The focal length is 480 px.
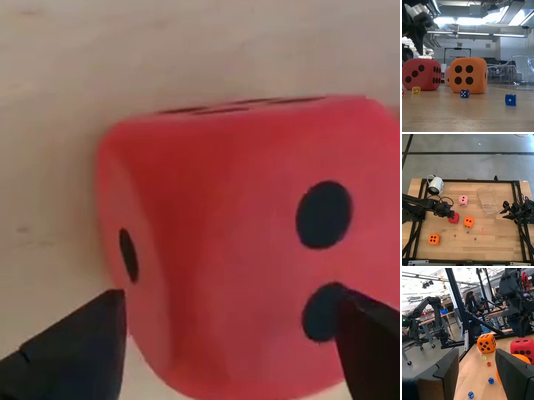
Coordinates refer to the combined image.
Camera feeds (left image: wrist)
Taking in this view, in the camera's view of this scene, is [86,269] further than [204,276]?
Yes

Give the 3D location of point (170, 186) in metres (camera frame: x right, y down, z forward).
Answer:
(-0.008, -0.003, 0.128)

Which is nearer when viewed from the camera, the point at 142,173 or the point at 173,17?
the point at 142,173

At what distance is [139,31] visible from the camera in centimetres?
18.9

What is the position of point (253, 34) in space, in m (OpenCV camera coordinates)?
(0.023, -0.072, 0.213)

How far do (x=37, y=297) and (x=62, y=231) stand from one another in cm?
2.9

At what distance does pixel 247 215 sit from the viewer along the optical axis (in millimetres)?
122

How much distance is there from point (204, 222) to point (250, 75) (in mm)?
115

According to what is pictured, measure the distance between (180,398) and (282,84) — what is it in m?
0.162

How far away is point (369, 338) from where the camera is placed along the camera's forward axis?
8.9 cm

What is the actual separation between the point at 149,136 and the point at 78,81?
5.5cm

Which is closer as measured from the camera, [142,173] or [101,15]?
[142,173]

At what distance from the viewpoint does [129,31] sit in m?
0.187

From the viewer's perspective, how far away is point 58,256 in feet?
0.629

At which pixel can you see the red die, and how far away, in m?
(258,253), 0.125 m

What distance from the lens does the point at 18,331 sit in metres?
0.190

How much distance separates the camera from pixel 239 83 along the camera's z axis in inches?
8.45

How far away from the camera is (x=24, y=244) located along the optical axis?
0.184 m
